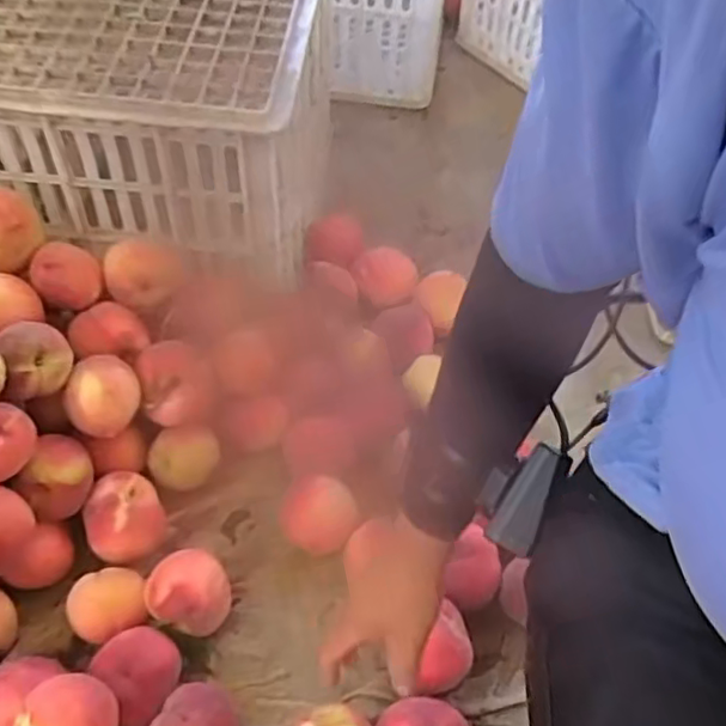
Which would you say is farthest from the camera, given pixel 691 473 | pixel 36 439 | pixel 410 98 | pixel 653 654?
pixel 410 98

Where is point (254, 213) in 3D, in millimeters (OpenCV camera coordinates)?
(-110, -148, 759)

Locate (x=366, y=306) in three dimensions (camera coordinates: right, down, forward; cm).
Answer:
(0.4, -6.2, 85.9)

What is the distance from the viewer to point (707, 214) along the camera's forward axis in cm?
20.8

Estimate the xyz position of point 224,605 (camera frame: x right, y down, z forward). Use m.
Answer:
(-0.126, 0.220, 0.639)

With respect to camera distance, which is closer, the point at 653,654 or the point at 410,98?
the point at 653,654

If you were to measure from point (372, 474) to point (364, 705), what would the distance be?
23.0cm

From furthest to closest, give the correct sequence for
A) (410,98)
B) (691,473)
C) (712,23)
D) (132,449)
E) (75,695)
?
(410,98) > (132,449) > (75,695) > (691,473) > (712,23)

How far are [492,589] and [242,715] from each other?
0.838 ft

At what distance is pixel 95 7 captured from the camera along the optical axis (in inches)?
29.20

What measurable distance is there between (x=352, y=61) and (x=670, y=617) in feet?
3.462

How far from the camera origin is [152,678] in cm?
57.1

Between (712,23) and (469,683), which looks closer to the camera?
(712,23)

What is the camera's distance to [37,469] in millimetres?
631

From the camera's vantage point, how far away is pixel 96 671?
570 millimetres

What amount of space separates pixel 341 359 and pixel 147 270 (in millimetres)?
224

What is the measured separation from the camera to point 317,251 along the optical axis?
946mm

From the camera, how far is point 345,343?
2.700 ft

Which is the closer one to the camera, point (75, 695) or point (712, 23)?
point (712, 23)

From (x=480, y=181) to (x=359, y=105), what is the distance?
0.226 metres

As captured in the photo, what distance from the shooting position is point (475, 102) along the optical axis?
1.268m

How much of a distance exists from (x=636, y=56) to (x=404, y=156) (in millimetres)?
957

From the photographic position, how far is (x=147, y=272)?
0.728 m
